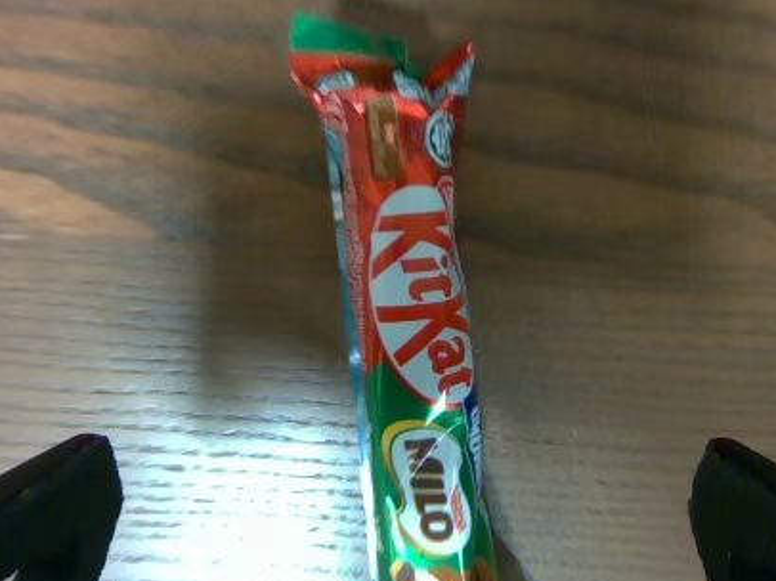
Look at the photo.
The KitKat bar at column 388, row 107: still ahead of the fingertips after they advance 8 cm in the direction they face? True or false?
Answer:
false
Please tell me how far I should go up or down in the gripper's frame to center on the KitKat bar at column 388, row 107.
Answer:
4.7 cm up
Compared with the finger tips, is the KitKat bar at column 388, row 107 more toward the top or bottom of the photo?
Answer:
top
